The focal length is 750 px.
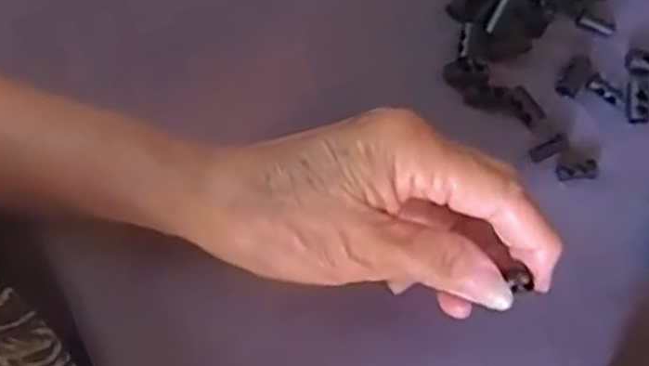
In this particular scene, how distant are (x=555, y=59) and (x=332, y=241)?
0.158m

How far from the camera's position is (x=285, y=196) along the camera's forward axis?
25.8 centimetres

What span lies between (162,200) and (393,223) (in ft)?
0.272

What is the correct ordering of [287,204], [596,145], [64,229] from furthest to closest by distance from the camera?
[596,145] > [64,229] > [287,204]

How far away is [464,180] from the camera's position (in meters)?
0.266

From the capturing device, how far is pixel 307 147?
0.264 m

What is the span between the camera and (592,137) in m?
0.353

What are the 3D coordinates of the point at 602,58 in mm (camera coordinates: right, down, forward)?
(124, -56, 363)

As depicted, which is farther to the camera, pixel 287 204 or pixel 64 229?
pixel 64 229

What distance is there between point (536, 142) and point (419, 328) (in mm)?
98

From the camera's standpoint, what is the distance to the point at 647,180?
0.349 metres

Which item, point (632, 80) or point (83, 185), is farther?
point (632, 80)

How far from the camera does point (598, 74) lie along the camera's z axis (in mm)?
359

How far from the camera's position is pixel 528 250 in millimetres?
279

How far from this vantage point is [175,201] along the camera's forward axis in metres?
0.264

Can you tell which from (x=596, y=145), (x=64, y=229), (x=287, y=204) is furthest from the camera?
(x=596, y=145)

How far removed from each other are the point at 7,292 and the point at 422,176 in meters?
0.210

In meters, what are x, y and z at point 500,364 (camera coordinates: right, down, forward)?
(0.072, 0.076, 0.324)

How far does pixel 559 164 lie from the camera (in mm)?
345

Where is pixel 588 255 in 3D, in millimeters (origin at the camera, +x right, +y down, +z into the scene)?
(110, 31, 336)

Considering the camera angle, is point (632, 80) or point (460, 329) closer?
point (460, 329)

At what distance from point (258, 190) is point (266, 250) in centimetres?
2.2

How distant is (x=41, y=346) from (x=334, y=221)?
16.5 cm
